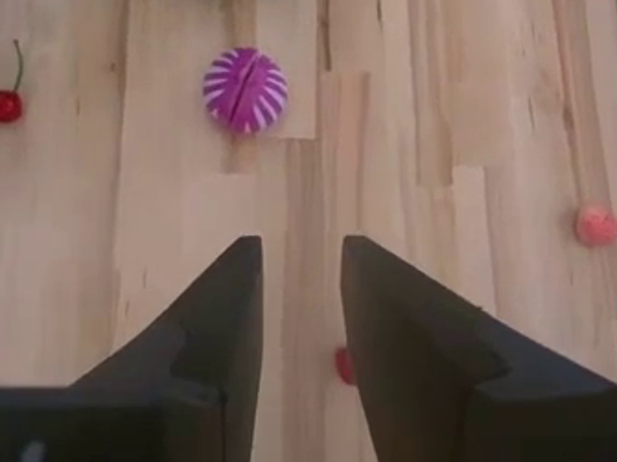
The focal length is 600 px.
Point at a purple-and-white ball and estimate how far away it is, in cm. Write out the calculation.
Pixel: (244, 91)
Endpoints: (215, 61), (274, 121)
Size in the image = sqrt((274 - 215)^2 + (121 - 61)^2) = 84 px
True size ≈ 5.6 cm
Depth = focal length * true size / size in the image = 600 * 5.6 / 84 = 40.0 cm
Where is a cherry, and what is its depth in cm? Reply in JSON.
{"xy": [2, 100], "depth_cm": 39.4}
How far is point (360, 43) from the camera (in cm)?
43.9
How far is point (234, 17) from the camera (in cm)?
43.9
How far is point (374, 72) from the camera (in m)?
0.435
